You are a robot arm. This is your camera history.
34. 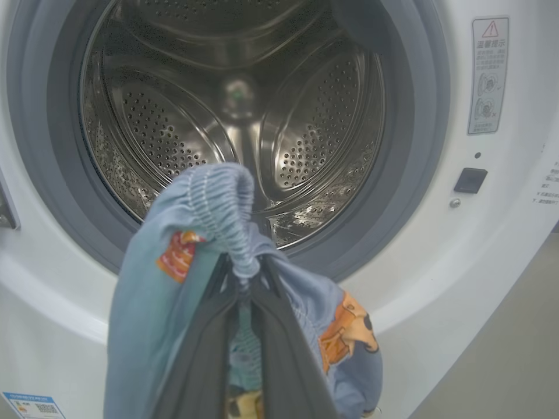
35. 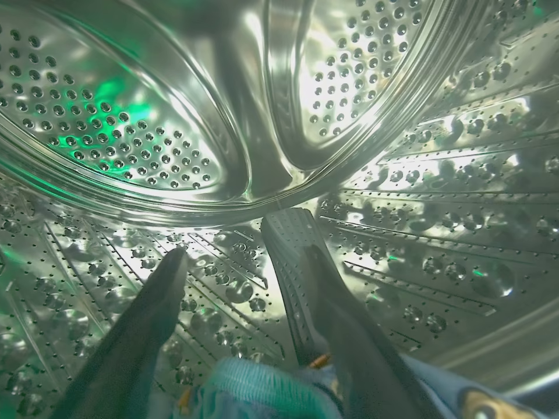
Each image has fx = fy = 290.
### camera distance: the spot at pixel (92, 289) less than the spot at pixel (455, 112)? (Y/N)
Y

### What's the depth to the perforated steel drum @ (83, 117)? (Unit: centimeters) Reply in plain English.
I'd say 25.6 centimeters.

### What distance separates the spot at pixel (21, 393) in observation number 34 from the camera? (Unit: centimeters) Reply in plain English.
Maybe 30.7 centimeters.

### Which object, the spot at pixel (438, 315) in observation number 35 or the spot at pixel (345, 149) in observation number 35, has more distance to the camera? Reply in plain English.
The spot at pixel (345, 149) in observation number 35 is further away.

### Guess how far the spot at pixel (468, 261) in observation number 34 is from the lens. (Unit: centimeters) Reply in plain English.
Roughly 27.6 centimeters from the viewpoint.

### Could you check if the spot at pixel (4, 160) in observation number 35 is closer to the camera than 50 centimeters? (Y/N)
Y

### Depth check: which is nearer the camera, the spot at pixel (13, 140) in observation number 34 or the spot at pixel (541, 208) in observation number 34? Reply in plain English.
Going with the spot at pixel (13, 140) in observation number 34.

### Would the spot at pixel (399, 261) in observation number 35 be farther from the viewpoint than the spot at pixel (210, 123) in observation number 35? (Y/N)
N

